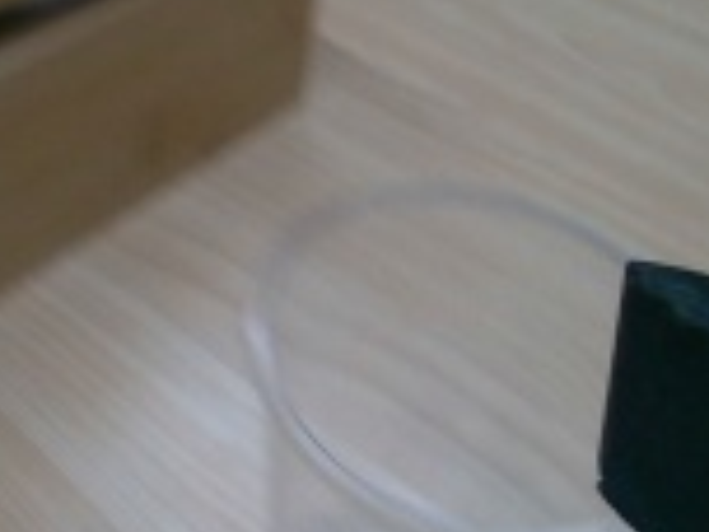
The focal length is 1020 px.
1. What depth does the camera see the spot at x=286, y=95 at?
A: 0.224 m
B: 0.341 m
B
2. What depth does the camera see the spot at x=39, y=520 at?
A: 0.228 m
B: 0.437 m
A
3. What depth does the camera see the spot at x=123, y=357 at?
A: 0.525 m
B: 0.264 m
B
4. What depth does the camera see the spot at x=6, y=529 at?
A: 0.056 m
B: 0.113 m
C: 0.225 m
C
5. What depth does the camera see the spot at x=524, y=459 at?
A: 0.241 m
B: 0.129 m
A
